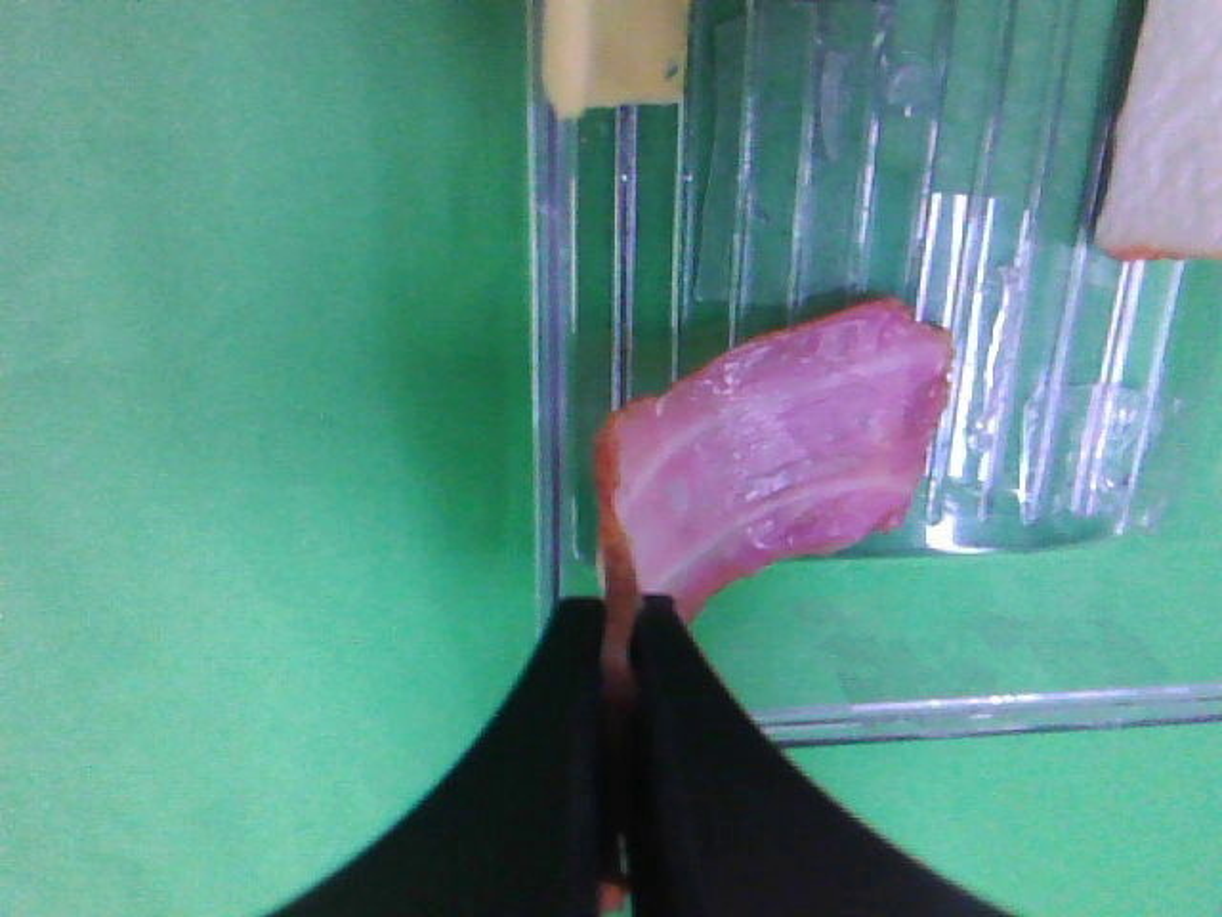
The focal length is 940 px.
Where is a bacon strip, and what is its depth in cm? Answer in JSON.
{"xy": [793, 469], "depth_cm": 17.5}
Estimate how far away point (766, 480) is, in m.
0.17
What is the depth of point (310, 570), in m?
0.18
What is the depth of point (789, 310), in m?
0.18
